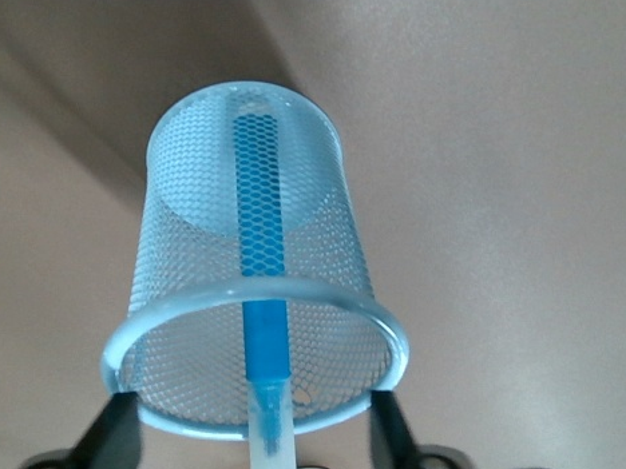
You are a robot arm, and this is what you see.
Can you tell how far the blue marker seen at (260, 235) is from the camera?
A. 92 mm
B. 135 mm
B
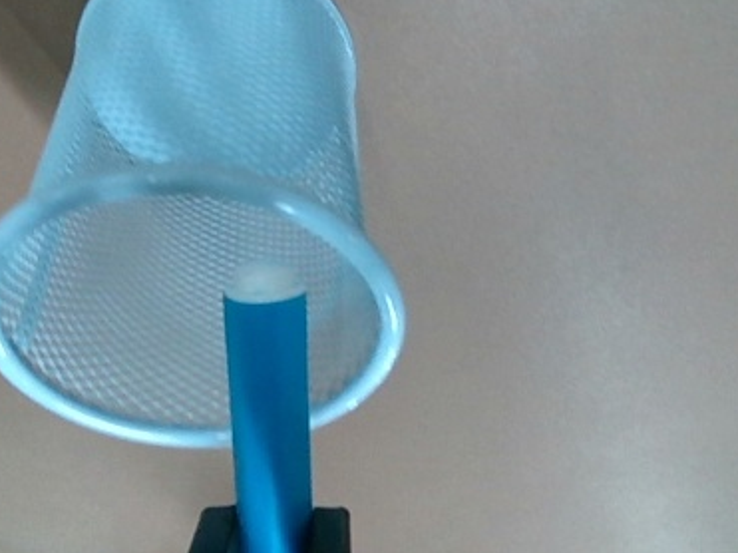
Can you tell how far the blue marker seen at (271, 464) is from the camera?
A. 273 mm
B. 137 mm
B
